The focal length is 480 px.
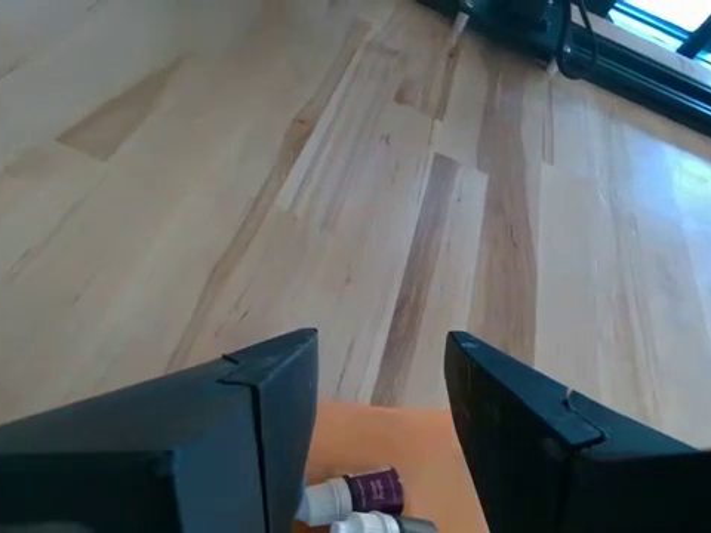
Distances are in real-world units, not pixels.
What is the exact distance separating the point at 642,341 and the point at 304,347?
29.8 cm

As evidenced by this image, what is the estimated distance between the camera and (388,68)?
406 millimetres

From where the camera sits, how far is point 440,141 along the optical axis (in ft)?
1.219

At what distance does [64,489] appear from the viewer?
0.035 metres

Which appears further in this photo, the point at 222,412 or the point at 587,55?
the point at 587,55

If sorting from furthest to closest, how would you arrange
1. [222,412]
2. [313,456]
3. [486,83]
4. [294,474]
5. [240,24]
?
[486,83] → [240,24] → [313,456] → [294,474] → [222,412]

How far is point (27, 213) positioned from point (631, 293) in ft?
1.229

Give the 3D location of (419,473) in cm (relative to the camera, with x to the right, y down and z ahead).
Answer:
(2.9, 9.3, 21.6)

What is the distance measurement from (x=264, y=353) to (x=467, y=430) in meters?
0.041

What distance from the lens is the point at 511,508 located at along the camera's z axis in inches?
2.97

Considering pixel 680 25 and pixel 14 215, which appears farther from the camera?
pixel 680 25

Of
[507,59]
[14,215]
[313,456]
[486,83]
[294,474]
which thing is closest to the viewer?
[294,474]

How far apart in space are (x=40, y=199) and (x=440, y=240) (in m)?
0.228

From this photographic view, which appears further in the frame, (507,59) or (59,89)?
(507,59)

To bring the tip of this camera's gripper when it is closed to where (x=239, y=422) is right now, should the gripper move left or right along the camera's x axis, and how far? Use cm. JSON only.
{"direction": "left", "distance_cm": 2.2}

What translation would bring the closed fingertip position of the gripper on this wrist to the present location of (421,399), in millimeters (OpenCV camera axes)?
(26, 48, 134)

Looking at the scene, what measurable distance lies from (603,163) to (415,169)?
0.640 feet

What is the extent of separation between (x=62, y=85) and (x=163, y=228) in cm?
12.3

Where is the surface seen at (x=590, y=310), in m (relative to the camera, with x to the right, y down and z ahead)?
(0.154, 0.029, 0.318)

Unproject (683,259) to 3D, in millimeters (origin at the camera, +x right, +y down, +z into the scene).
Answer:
(257, -5, 381)

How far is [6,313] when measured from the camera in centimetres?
20.3

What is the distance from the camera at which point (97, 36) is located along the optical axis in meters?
0.319

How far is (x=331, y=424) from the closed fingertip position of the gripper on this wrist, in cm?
12.1

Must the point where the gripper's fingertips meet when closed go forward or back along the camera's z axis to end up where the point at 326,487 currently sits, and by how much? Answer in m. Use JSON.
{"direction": "forward", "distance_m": 0.084}

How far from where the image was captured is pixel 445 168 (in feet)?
1.164

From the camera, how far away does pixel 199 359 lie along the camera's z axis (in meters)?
0.219

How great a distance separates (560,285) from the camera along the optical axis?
0.323 meters
